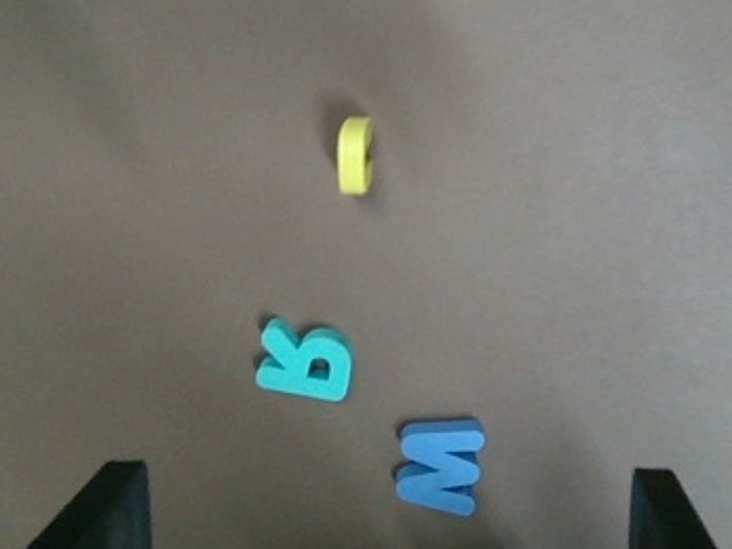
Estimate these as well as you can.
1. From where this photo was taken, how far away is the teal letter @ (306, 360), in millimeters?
Approx. 300 mm.
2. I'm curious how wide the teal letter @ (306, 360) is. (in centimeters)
Approx. 3.3 cm.
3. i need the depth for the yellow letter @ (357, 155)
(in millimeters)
Approx. 264 mm.
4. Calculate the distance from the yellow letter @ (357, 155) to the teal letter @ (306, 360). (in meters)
Approx. 0.085 m.
